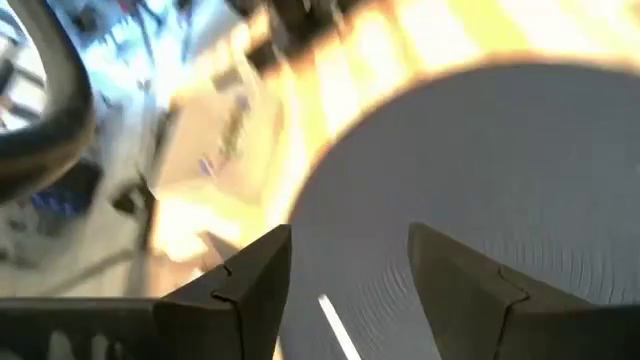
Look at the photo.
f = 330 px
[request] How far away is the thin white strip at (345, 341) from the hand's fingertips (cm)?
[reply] 20.3 cm
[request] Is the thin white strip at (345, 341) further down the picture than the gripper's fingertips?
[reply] yes
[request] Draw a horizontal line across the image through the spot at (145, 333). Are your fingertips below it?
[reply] no
